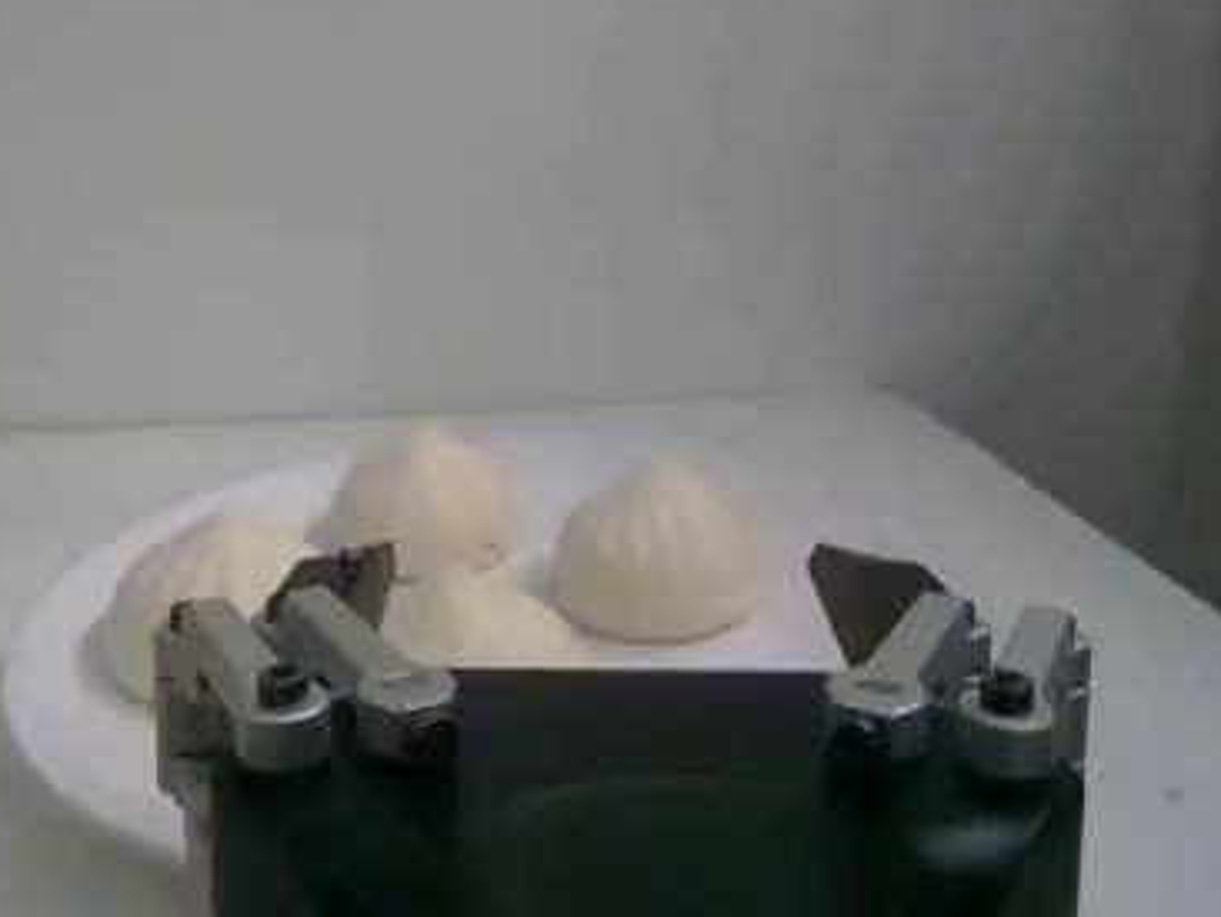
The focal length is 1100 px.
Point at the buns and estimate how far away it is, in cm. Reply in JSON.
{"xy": [652, 551], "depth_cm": 37.8}
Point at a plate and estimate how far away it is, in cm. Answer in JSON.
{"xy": [75, 688], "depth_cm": 33.5}
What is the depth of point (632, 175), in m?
0.660
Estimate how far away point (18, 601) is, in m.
0.463
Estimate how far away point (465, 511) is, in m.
0.417
